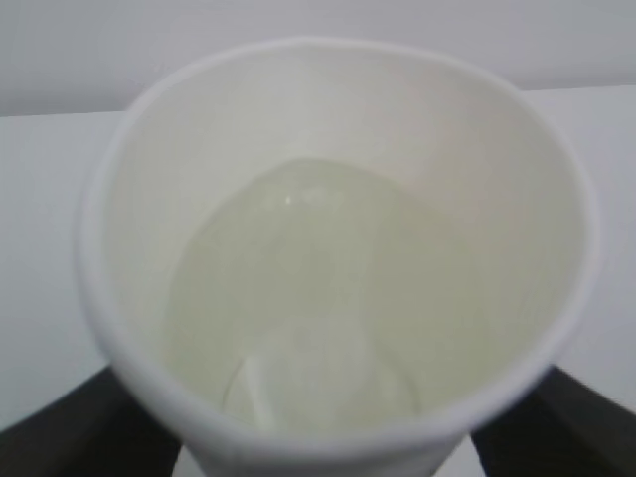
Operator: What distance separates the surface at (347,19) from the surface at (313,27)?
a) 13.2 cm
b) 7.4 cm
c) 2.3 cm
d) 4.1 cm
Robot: c) 2.3 cm
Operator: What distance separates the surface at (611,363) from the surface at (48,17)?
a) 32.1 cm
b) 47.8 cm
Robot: a) 32.1 cm
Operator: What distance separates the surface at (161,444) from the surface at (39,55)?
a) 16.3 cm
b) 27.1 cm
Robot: b) 27.1 cm
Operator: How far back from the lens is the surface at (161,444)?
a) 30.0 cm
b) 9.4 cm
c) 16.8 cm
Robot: b) 9.4 cm
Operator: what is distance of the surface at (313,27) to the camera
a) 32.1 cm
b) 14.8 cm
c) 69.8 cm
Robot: a) 32.1 cm
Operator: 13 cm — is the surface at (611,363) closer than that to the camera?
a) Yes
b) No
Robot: b) No
